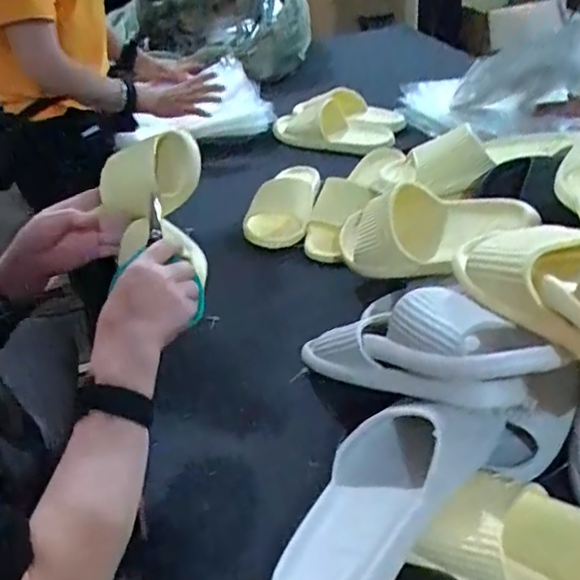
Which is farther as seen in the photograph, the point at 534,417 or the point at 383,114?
the point at 383,114

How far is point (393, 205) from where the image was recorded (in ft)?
2.38

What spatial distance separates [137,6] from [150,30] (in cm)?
7.3

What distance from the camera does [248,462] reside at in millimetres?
584

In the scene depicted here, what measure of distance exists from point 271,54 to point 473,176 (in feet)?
3.04

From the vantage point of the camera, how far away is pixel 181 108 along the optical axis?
118.9 cm

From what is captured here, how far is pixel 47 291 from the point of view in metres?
0.72

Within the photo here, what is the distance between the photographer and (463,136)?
0.77 m

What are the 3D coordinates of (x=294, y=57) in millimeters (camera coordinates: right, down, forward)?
(12, -635, 1605)

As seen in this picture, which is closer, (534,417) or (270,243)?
(534,417)

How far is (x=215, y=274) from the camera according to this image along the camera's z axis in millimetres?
853

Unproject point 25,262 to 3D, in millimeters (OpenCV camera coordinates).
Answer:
(-313, -32, 695)

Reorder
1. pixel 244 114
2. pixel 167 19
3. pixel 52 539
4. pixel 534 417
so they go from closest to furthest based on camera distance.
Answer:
pixel 52 539
pixel 534 417
pixel 244 114
pixel 167 19

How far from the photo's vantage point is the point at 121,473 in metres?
0.48

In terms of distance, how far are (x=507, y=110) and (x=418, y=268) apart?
2.244 ft

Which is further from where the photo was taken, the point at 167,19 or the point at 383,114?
the point at 167,19

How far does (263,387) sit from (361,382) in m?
0.14

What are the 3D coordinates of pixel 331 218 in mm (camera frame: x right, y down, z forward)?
(63, -109, 902)

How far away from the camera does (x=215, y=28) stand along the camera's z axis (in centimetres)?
174.4

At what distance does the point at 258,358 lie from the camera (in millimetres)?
717

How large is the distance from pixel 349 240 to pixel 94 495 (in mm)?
461

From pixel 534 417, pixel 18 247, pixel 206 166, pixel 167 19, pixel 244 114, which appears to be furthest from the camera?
pixel 167 19

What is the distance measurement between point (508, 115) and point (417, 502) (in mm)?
989
